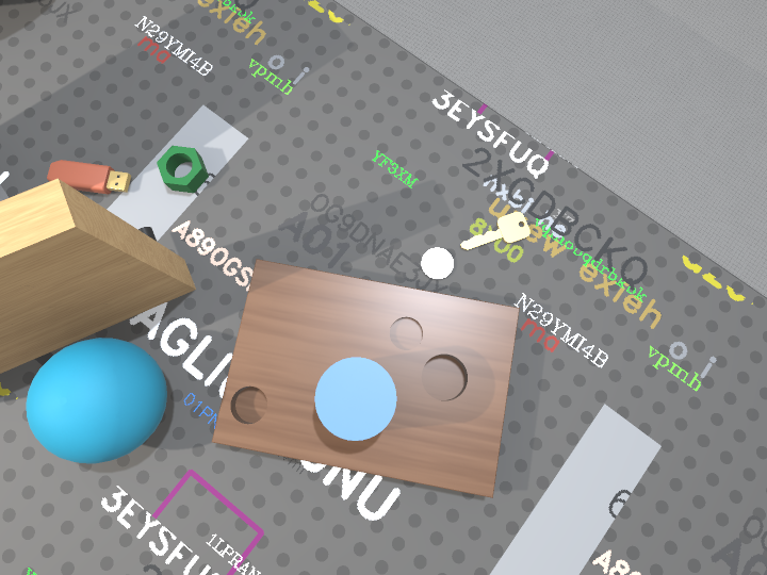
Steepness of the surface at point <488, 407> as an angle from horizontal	0°
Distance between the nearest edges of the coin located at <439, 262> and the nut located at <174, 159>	15.1 cm
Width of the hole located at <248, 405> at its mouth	2.1 cm
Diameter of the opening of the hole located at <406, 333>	2.0 cm
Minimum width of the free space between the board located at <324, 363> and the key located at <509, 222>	3.4 cm
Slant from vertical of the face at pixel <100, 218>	0°
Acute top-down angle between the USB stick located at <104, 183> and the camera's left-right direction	8°
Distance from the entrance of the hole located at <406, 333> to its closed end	0.3 cm
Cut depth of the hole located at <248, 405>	1.0 cm
